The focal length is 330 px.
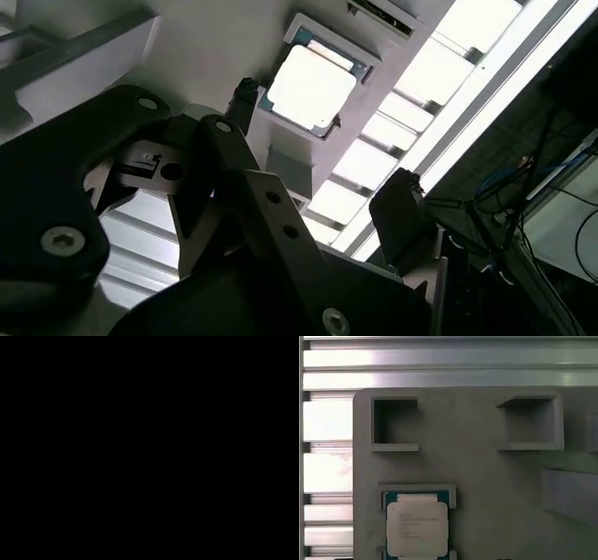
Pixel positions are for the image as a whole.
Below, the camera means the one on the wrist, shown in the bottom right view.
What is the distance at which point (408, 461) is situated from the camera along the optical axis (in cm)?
25.0

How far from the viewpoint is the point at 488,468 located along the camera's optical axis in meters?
0.258

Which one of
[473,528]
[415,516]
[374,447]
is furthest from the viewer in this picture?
[473,528]

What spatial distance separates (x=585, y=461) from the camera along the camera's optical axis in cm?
26.9

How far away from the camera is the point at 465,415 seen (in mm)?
256

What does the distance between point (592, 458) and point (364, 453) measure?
0.173 m

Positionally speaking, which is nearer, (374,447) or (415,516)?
(374,447)

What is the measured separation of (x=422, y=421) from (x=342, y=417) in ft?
0.200

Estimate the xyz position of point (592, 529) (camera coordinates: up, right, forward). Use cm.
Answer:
(-6.1, 10.8, 27.0)

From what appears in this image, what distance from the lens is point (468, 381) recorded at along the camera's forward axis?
26.3 cm

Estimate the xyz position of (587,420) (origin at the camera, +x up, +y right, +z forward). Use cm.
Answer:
(2.1, 10.4, 26.7)

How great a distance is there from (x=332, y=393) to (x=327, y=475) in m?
0.064

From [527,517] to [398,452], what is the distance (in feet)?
0.355

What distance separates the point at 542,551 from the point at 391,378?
0.174 m

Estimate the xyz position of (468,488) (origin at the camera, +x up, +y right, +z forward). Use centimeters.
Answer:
(-3.0, 1.5, 25.6)

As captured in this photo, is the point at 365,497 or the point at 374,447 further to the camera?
the point at 365,497

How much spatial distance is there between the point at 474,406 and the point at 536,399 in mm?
49

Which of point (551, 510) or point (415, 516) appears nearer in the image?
point (415, 516)

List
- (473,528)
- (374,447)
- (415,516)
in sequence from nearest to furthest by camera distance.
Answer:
(374,447) → (415,516) → (473,528)

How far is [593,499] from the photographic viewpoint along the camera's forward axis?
0.200m

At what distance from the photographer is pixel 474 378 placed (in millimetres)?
263

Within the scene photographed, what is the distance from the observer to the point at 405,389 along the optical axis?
253 millimetres

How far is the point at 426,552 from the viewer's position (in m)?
0.236
